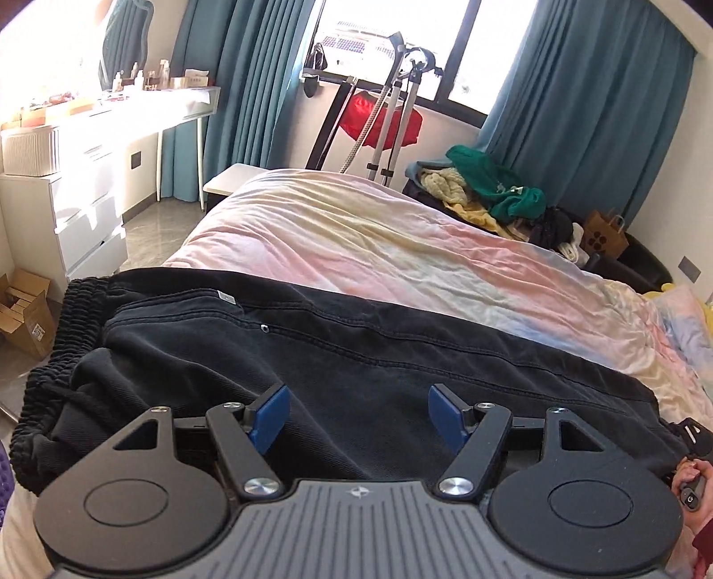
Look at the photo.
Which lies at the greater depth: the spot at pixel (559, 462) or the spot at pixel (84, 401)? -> The spot at pixel (84, 401)
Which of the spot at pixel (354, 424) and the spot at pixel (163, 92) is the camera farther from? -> The spot at pixel (163, 92)
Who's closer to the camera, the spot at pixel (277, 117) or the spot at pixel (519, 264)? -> The spot at pixel (519, 264)
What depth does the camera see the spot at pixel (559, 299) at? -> 75.2 cm
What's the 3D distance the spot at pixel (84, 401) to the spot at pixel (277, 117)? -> 194.1 cm
